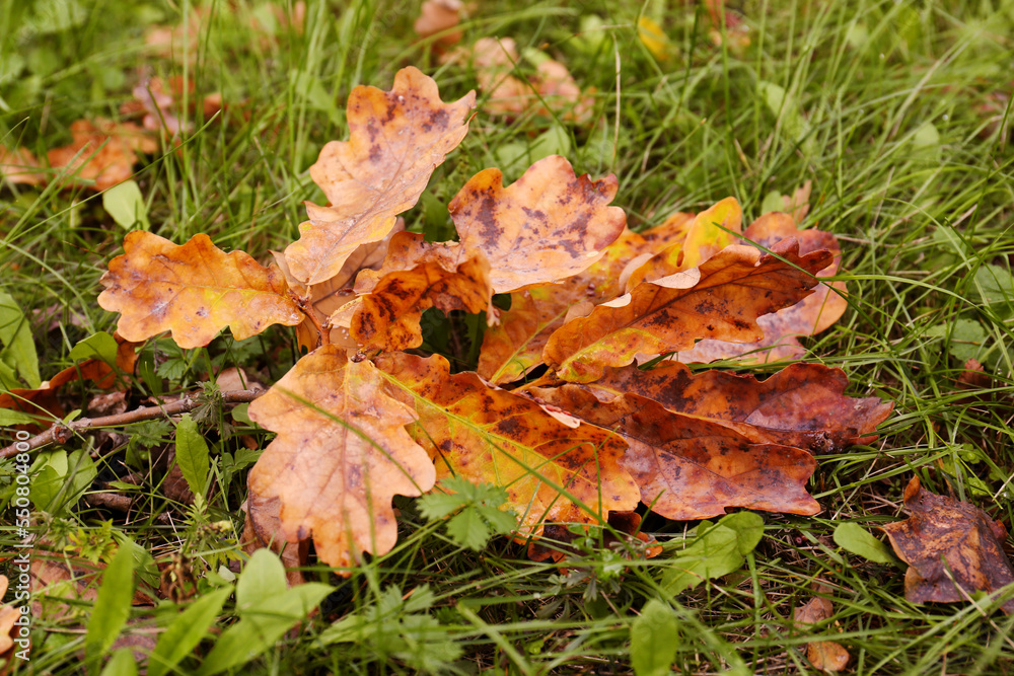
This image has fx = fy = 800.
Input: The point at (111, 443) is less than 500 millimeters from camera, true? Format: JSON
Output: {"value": true}
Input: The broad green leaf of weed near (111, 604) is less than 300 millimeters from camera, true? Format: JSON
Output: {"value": true}
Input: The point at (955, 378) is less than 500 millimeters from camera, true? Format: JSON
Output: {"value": true}
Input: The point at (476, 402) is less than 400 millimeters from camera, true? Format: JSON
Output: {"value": true}
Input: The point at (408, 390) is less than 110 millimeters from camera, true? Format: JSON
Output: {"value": false}
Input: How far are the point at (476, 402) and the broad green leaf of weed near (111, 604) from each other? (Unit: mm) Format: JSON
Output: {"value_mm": 116}
